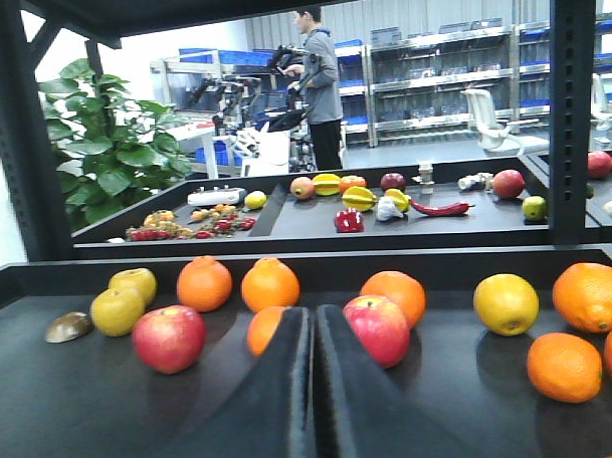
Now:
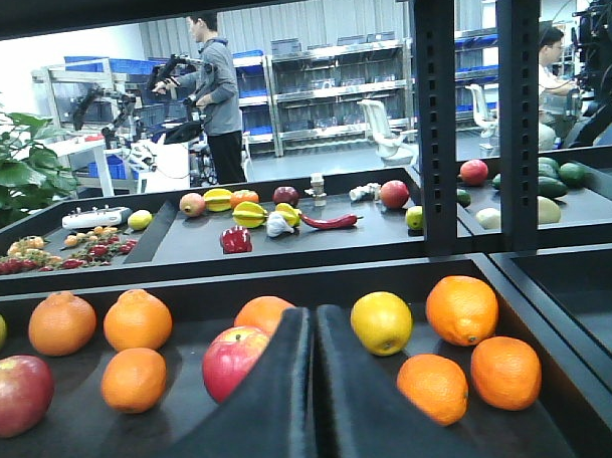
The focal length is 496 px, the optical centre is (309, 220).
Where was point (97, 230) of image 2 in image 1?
[219, 207]
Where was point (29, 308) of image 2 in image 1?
[174, 269]
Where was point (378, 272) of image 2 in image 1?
[500, 256]
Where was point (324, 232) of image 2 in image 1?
[433, 218]
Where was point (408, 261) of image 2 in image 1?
[531, 248]
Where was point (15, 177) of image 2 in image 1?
[142, 158]
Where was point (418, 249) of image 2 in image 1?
[540, 237]
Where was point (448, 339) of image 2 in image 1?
[576, 325]
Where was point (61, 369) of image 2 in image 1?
[205, 322]
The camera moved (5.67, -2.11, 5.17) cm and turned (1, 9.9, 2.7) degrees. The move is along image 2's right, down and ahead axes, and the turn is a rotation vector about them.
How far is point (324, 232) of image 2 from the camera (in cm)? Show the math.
Match in image 1: (433, 218)
Lens distortion: small
With the camera's turn undone = (433, 218) rotated by (-1, -9.9, -2.7) degrees = (345, 223)
Disparity in x = 345 - 324 = 21 px
Pixels from centre = 345 - 309 = 36 px
Depth = (focal length · move right - pixels from centre · move ahead) / disparity = (496 · 5.67 - 36 · 5.17) / 21 = (2812.32 - 186.12) / 21 = 2626.2 / 21 = 125.1 cm
